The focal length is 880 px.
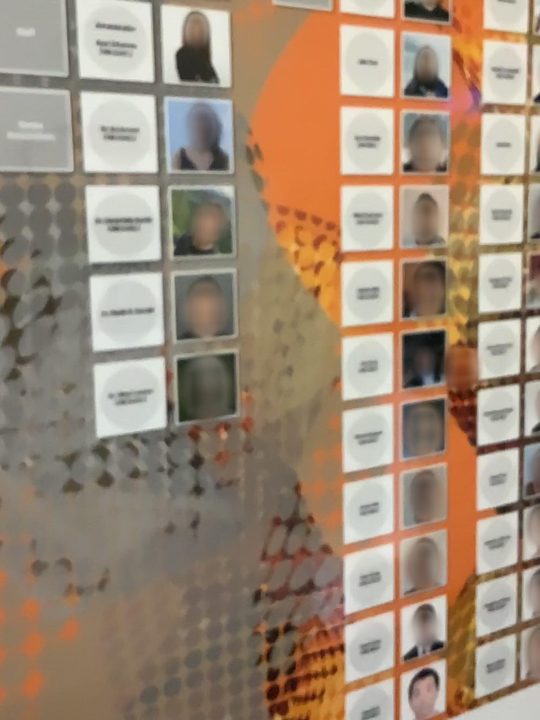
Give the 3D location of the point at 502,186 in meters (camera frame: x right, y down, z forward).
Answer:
(0.30, -0.22, 1.12)

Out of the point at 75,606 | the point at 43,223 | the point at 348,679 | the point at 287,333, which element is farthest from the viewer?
the point at 348,679

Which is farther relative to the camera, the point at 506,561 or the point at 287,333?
the point at 506,561

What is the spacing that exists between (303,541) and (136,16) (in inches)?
23.8

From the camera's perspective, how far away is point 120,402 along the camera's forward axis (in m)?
0.91

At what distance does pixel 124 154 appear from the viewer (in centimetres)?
87

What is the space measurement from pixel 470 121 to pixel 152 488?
1.92ft

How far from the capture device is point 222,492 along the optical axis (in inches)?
38.5

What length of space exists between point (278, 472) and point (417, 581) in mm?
271

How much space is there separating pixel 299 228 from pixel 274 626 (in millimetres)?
462

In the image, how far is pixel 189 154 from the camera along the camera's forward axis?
2.95 ft

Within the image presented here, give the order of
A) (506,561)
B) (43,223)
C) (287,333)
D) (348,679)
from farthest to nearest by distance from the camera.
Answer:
(506,561) > (348,679) > (287,333) > (43,223)

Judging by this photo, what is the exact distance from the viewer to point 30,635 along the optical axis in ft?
2.94

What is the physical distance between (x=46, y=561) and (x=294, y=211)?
448 mm

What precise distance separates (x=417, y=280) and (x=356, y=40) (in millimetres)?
291

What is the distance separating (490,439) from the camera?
46.0 inches

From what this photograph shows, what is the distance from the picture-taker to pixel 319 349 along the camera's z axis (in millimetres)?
1012

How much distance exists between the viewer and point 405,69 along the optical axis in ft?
3.33

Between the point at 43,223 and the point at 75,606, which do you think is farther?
the point at 75,606

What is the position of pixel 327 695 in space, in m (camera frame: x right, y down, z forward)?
(0.07, 0.41, 1.09)

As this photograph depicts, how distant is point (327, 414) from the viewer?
40.5 inches

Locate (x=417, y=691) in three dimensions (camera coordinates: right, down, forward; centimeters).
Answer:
(19, 43, 117)
